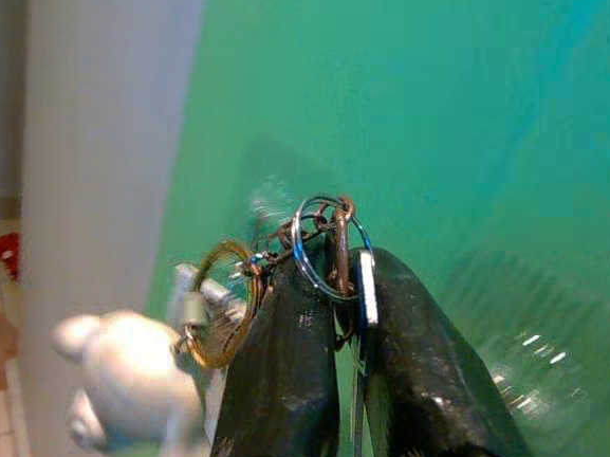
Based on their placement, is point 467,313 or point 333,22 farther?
point 333,22

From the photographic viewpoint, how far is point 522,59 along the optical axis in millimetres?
91

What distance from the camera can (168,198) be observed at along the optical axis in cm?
22.0

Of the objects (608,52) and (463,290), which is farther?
(463,290)

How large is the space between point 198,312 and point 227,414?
0.079m

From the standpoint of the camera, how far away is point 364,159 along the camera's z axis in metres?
0.123

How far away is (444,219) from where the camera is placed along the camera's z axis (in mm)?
105

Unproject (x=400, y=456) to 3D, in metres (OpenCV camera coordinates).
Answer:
(0.014, 0.034, 0.064)

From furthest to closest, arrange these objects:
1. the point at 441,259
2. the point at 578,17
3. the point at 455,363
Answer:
the point at 441,259, the point at 578,17, the point at 455,363

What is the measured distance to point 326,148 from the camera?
0.433ft

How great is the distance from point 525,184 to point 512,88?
0.021 meters

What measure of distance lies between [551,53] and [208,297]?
11.7 centimetres

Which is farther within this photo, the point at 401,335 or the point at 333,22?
the point at 333,22

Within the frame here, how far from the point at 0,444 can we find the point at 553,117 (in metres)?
1.098

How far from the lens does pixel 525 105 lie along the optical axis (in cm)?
9.1

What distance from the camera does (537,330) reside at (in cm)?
9.0

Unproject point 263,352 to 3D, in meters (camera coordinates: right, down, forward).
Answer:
(-0.006, 0.019, 0.067)

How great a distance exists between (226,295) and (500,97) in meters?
0.103

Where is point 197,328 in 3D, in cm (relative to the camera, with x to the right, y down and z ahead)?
(-3.5, 3.2, 13.7)

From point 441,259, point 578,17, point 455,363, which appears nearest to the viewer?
point 455,363

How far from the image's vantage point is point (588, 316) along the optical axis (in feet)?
0.274

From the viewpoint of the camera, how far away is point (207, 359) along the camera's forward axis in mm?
128
